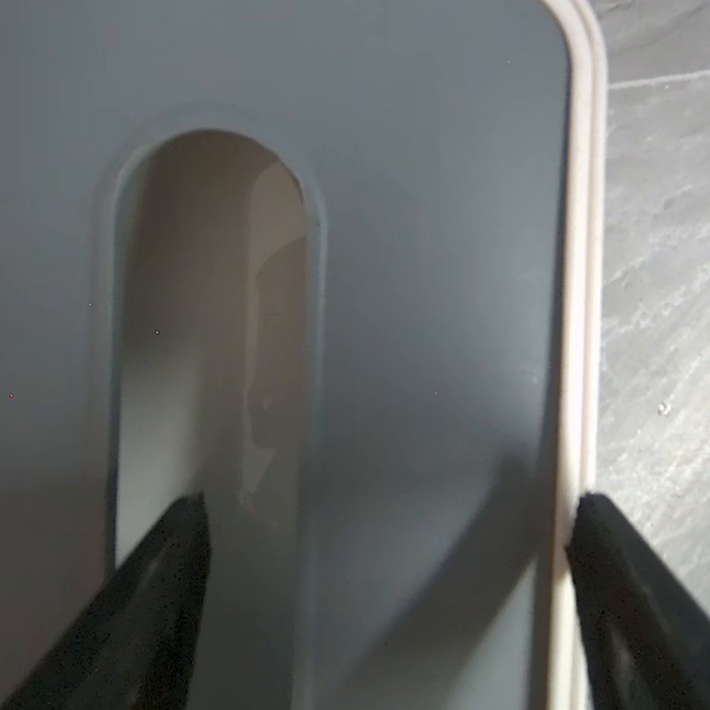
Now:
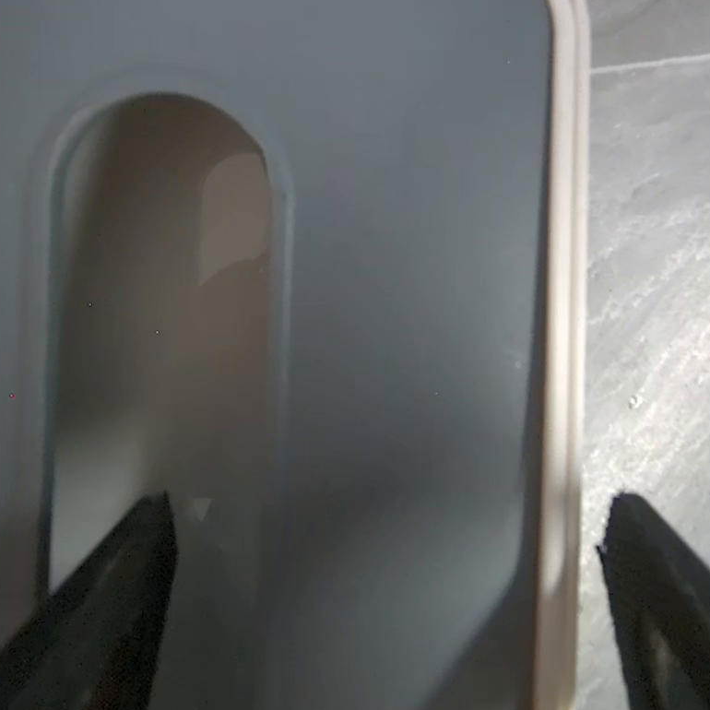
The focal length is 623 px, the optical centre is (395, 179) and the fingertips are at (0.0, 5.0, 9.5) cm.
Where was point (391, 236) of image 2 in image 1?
[416, 259]
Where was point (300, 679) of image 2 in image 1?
[331, 658]
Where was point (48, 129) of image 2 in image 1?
[110, 164]
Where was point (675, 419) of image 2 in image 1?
[704, 426]
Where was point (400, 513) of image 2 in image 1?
[424, 510]
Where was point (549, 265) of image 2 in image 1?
[564, 289]
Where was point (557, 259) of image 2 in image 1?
[572, 284]
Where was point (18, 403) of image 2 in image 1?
[89, 385]
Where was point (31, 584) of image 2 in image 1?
[102, 541]
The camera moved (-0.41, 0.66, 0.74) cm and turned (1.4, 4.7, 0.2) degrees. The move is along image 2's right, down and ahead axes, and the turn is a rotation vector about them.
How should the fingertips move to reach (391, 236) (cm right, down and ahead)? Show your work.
Match in image 1: (416, 259)
Lens distortion: small
With the camera's turn undone = (416, 259) rotated by (-1.4, -4.7, -0.2) degrees = (365, 275)
Shift in y = 275 - 236 = 39 px
Pixels from centre = 275 - 179 = 96 px
Depth = (focal length * move down - pixels from centre * move ahead) / shift = (623 * 0.66 - 96 * 0.74) / 39 = (411.18 - 71.04) / 39 = 340.14 / 39 = 8.7 cm
Right of the camera = (x - centre x) * depth / focal length = (391 - 395) * 8.7 / 623 = -0.1 cm
Down from the camera = (y - centre y) * depth / focal length = (236 - 179) * 8.7 / 623 = 0.8 cm
Offset = (right, down, depth) - fingertips = (-0.1, 0.8, 8.7) - (0.0, 5.0, 9.5) = (-0.1, -4.2, -0.8) cm
Would the fingertips close on that exact spot? no
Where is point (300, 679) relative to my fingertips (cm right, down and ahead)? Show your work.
Match in image 1: (331, 658)
Lens distortion: small
With the camera's turn undone = (331, 658) rotated by (-1.4, -4.7, -0.2) degrees = (279, 689)
Shift in x = 279 - 300 = -21 px
Pixels from centre = 279 - 395 = -116 px
Depth = (focal length * move right - pixels from centre * move ahead) / shift = (623 * (-0.41) - (-116) * 0.74) / (-21) = (-255.43 - (-85.84)) / (-21) = -169.59 / (-21) = 8.1 cm
Right of the camera ≈ -1.2 cm
Down from the camera ≈ 6.1 cm
Offset = (right, down, depth) - fingertips = (-1.2, 6.1, 8.1) - (0.0, 5.0, 9.5) = (-1.2, 1.1, -1.4) cm
Would the fingertips close on that exact spot? yes
